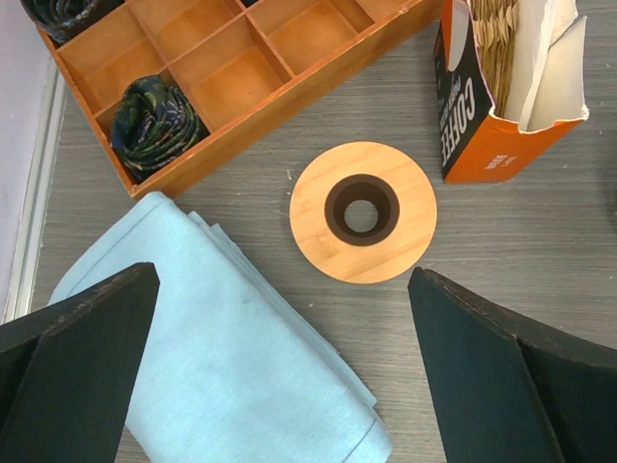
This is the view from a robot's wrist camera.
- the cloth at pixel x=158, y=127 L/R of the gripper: left
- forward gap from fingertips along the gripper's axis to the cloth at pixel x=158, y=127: 0.21 m
